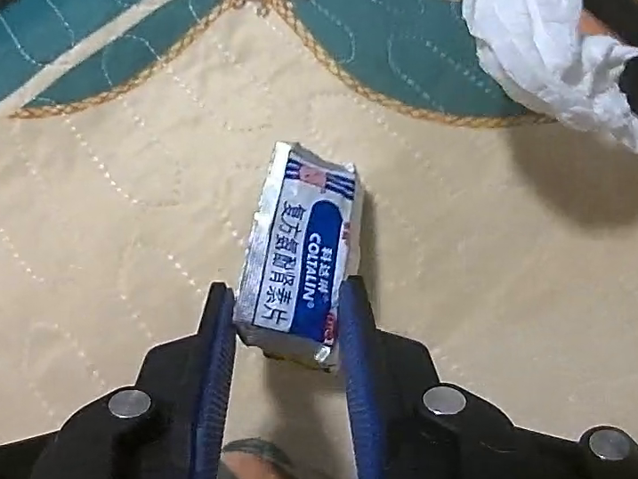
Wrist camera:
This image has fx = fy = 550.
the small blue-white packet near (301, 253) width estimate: 0.027 metres
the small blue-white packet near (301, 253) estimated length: 0.052 metres
